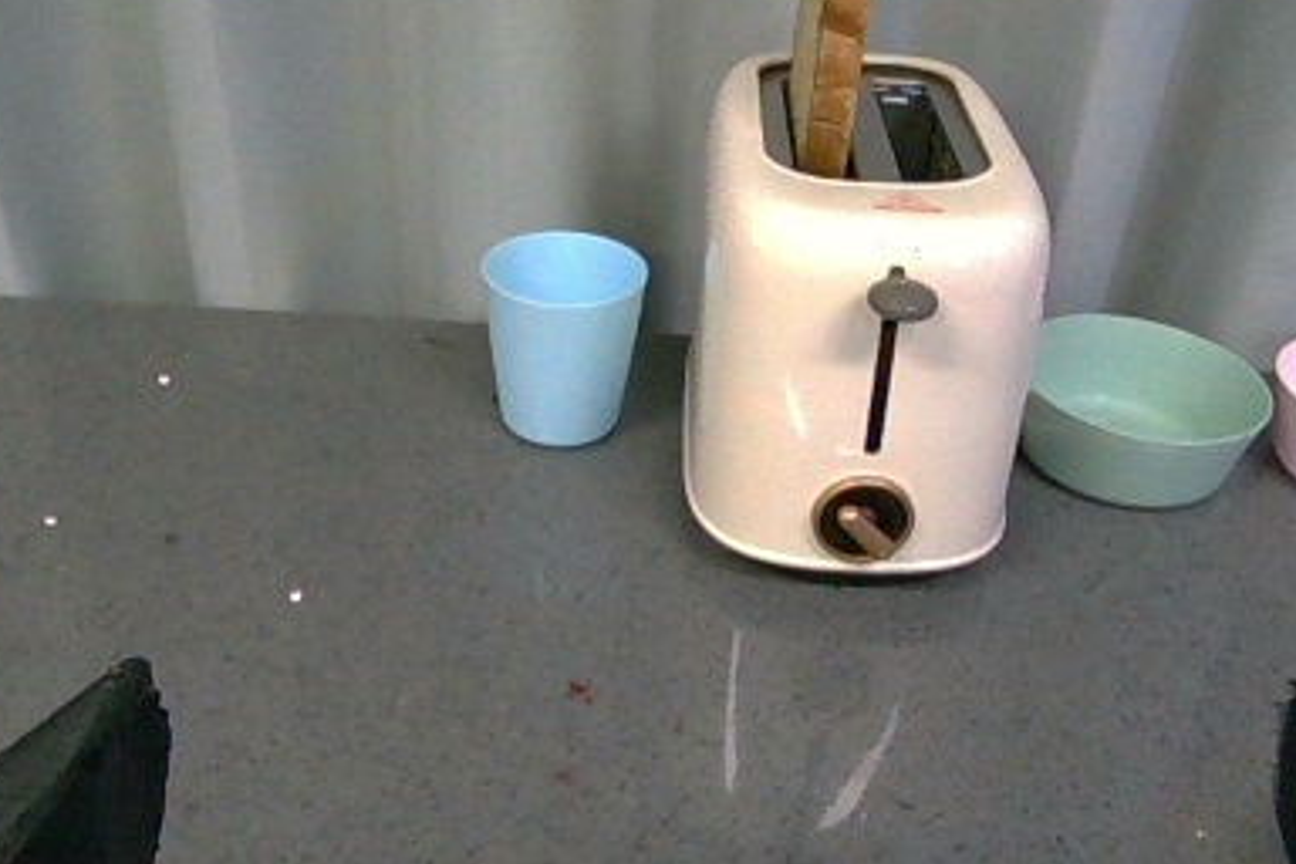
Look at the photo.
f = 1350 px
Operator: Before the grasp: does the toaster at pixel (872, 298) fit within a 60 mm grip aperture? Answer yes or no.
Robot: no
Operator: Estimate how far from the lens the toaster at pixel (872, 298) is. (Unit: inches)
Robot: The camera is 18.1 in from the toaster at pixel (872, 298).
